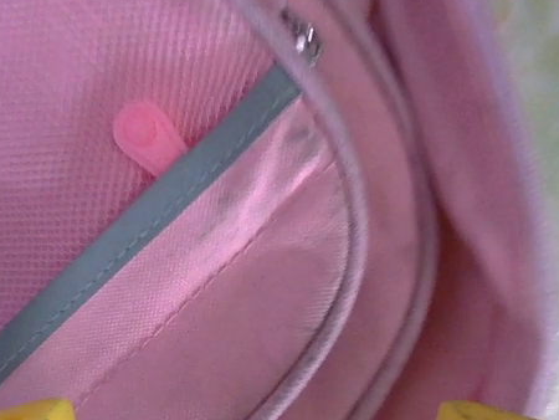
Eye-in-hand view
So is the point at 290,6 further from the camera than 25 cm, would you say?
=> No.
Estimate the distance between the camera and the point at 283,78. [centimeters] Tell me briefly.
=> 11.5 cm or so.
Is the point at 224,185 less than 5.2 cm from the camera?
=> No.
